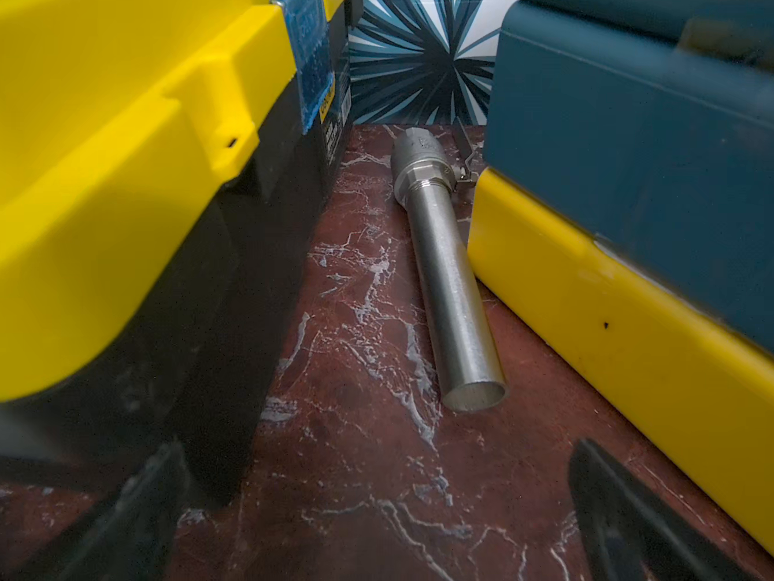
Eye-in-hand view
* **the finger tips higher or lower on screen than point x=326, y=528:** higher
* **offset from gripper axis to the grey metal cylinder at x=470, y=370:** right 4.5 centimeters and down 4.8 centimeters
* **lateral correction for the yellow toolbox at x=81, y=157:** left
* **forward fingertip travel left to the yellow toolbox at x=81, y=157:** 1.3 centimeters
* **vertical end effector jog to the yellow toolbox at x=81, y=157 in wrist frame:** up 6.6 centimeters
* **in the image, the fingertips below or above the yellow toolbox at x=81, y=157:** below
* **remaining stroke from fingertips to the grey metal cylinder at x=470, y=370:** 7.5 centimeters
